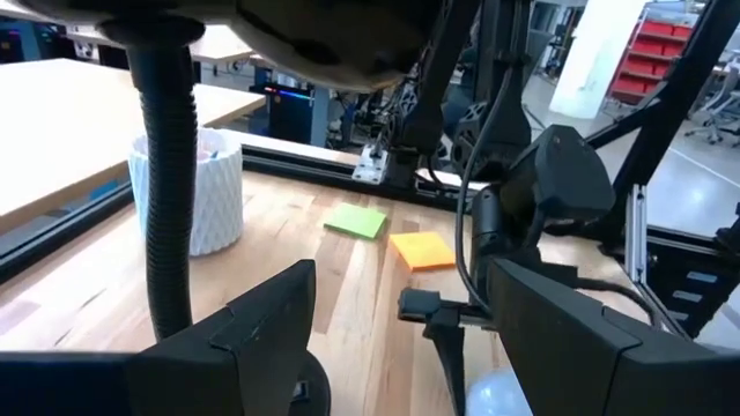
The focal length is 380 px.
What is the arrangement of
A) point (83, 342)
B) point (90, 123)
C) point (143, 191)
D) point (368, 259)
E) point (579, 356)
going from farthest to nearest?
point (90, 123)
point (368, 259)
point (143, 191)
point (83, 342)
point (579, 356)

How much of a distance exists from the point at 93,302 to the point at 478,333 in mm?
387

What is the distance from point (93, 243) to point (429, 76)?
47.3cm

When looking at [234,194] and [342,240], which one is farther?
[342,240]

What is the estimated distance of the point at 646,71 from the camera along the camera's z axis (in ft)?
14.120

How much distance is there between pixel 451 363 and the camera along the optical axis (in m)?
0.299

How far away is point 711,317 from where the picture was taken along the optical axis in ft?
2.125

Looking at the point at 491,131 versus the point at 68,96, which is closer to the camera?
the point at 491,131

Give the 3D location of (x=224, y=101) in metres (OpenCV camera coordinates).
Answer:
(-0.432, -0.322, 1.093)

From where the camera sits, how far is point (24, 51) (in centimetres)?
208.3

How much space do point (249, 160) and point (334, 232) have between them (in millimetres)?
249

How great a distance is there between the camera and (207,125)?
0.903m

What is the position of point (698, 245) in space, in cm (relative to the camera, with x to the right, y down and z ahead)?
(55.5, 5.9, 62.9)

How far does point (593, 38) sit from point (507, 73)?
4.589 meters

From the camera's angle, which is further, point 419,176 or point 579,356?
point 419,176

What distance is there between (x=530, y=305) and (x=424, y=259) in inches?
16.39

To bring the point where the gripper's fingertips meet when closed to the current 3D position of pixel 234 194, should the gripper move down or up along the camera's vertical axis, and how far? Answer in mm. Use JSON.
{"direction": "up", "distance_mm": 38}

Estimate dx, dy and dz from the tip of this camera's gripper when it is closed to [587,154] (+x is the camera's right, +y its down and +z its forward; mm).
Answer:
(156, -63, 177)

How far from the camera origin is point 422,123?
1.882 ft

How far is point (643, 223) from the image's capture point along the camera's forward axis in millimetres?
565

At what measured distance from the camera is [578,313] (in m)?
0.071

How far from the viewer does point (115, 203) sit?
0.484m

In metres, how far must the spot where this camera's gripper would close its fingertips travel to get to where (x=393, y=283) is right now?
0.347

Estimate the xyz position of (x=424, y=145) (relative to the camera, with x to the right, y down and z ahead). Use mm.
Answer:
(84, -106, 600)

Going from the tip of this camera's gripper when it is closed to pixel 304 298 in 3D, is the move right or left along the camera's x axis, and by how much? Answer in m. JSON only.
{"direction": "left", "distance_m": 0.027}

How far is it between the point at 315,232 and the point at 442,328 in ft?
0.869

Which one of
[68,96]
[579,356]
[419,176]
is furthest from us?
[68,96]
